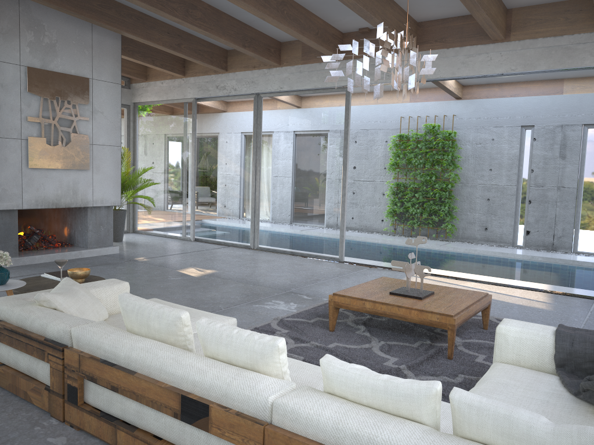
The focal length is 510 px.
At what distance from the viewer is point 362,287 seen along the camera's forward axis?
15.5ft

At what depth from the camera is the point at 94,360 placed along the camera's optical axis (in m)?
2.56

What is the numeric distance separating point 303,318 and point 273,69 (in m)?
5.07

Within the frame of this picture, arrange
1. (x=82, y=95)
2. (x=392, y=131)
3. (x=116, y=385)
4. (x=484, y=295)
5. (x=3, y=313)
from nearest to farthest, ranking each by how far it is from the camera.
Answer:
(x=116, y=385) < (x=3, y=313) < (x=484, y=295) < (x=82, y=95) < (x=392, y=131)

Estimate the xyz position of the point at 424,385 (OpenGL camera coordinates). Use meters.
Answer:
(0.45, -0.57, -1.81)

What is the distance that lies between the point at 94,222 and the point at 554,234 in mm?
8518

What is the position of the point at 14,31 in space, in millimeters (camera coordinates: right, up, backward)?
(-3686, 2491, -6705)

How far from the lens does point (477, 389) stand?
8.73 feet

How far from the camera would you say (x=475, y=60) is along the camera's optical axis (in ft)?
22.0

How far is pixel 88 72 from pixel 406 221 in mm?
7278

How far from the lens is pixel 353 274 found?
7154 millimetres

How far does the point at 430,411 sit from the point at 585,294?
5.59 metres

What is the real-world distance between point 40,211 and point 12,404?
650 centimetres

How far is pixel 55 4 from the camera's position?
651 centimetres

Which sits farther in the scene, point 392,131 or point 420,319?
point 392,131

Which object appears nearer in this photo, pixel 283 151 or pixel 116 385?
pixel 116 385

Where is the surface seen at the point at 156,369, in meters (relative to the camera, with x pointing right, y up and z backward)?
(-0.64, -0.67, -2.34)

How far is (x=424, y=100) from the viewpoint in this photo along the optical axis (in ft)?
38.1

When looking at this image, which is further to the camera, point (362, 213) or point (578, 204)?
point (362, 213)

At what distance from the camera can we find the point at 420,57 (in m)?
7.10

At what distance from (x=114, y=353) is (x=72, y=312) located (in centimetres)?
81

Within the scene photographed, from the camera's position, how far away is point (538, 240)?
10338 millimetres

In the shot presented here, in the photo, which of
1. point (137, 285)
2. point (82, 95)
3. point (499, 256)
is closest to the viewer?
point (137, 285)
